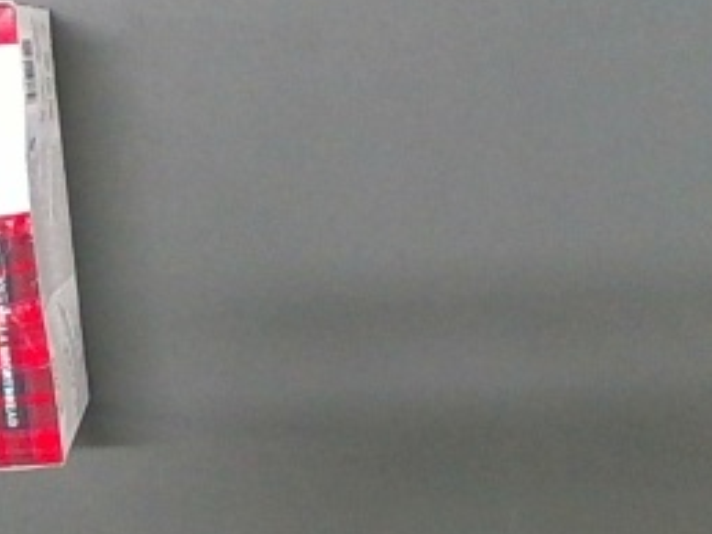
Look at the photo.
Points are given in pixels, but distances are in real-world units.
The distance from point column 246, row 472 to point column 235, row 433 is 23 mm.
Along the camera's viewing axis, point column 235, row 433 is 558 mm out.
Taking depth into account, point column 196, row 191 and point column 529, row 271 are 173 mm apart.
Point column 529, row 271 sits 556 mm from the camera.
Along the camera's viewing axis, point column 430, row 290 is 553 mm out.
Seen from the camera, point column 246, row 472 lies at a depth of 564 mm.
